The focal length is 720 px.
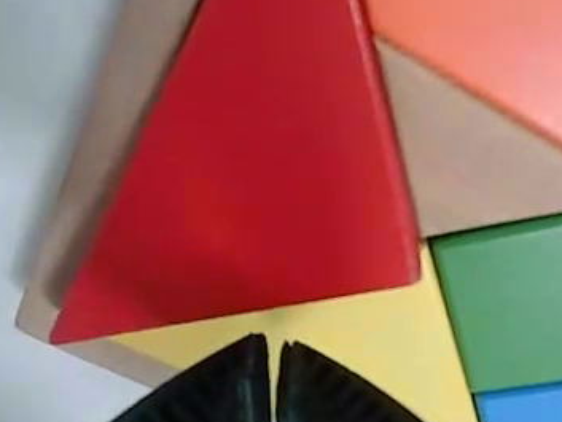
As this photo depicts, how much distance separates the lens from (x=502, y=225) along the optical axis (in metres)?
0.112

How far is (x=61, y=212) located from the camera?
0.131 meters

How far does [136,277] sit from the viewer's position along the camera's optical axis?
0.129 m

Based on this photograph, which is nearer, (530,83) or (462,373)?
(530,83)

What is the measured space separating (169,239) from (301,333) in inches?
1.16

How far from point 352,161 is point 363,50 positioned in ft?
0.054

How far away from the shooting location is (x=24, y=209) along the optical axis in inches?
5.42

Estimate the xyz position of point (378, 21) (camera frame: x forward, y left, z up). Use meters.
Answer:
(0.098, -0.013, 0.026)

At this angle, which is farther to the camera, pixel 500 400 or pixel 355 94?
pixel 500 400

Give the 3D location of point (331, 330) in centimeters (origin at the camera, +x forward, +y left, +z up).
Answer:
(12.8, -0.9, -2.2)

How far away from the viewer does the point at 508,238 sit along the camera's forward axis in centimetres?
11.0

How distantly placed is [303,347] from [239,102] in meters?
0.042

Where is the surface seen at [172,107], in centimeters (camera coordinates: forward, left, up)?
(11.2, 1.7, 1.6)

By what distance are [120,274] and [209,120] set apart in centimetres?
3.6

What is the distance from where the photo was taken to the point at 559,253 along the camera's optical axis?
0.362 feet

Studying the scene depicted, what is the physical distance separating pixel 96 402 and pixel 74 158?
0.065 meters

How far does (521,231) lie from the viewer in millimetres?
110

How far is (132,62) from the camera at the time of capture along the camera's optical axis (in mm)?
114

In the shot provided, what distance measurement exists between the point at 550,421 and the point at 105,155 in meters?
0.092

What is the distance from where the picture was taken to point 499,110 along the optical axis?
0.102m
